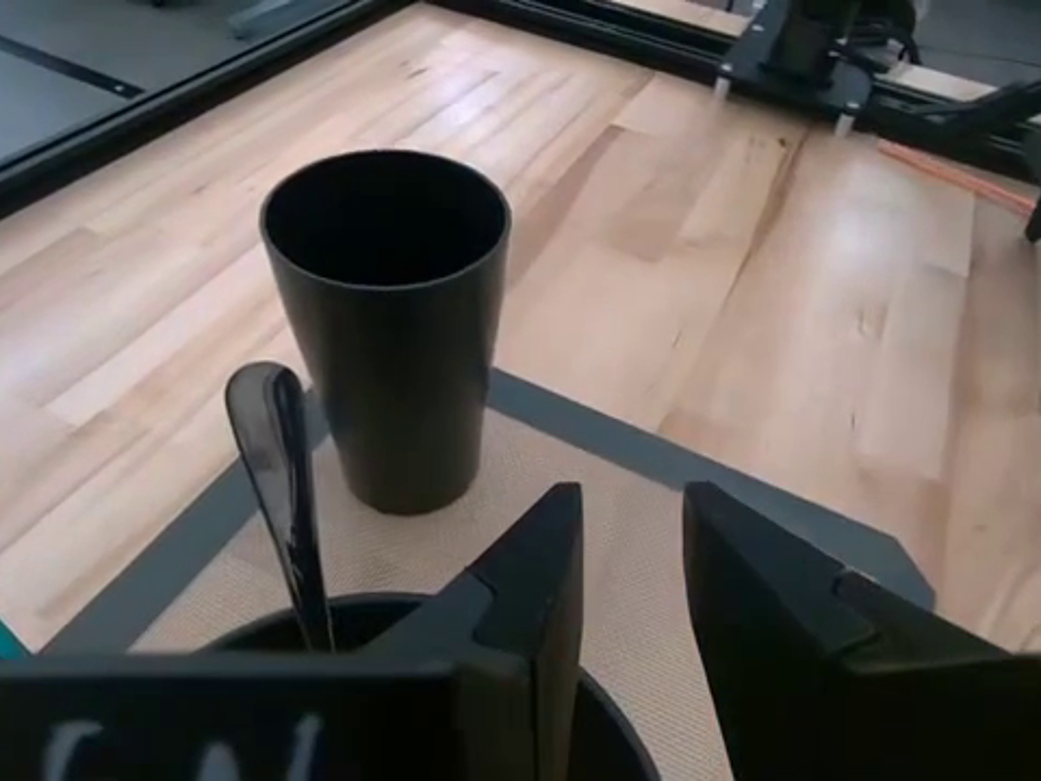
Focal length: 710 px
Operator: Determine the length of the black cup.
Robot: 140 mm
Operator: How wide does the black cup measure?
Robot: 69 mm
Operator: Using depth, how far is the black spoon located at x=280, y=497 from the black cup located at x=389, y=326?
Robot: 58 mm
